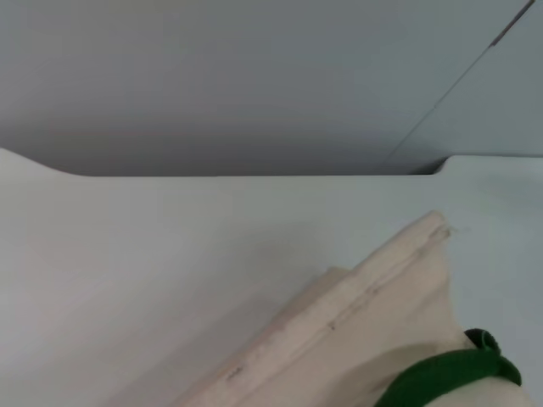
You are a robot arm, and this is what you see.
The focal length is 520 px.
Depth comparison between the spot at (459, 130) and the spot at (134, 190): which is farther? the spot at (459, 130)
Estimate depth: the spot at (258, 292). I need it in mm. 486 mm
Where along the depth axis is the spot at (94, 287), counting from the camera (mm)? 443 mm
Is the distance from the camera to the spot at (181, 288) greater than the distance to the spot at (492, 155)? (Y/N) N
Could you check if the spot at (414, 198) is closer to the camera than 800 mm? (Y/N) Y
